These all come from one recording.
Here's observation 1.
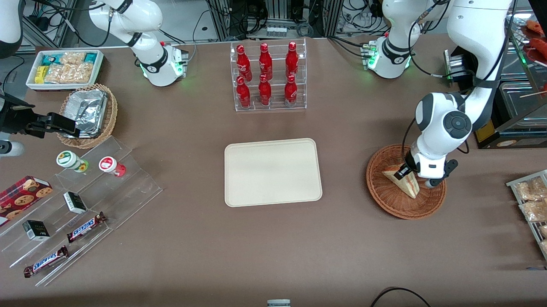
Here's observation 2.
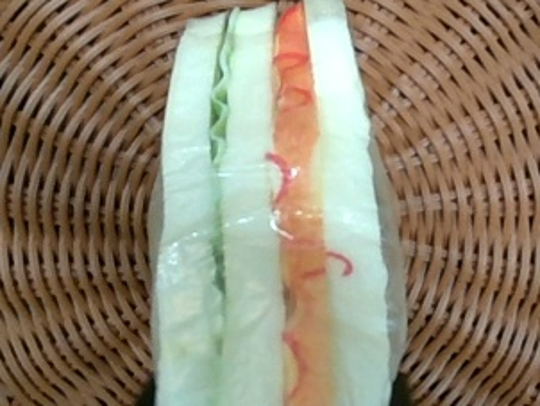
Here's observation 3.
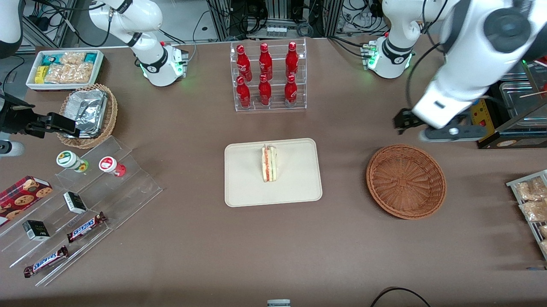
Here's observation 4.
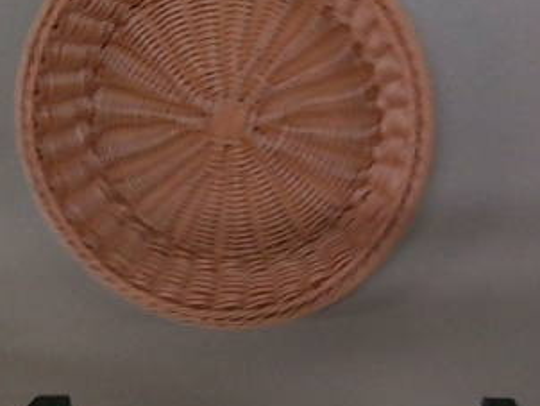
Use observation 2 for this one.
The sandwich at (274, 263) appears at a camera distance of 14.3 cm.
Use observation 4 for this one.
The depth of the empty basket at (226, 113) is 52.5 cm.
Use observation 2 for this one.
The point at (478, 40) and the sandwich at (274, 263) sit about 11.1 cm from each other.
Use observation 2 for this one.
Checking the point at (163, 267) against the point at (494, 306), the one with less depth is the point at (163, 267).
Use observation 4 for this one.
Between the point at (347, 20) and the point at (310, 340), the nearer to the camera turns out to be the point at (347, 20).
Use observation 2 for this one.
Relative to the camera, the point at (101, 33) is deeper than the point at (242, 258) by 7.5 cm.
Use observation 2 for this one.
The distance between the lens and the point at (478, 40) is 20.9 cm.
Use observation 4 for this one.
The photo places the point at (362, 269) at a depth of 48.4 cm.
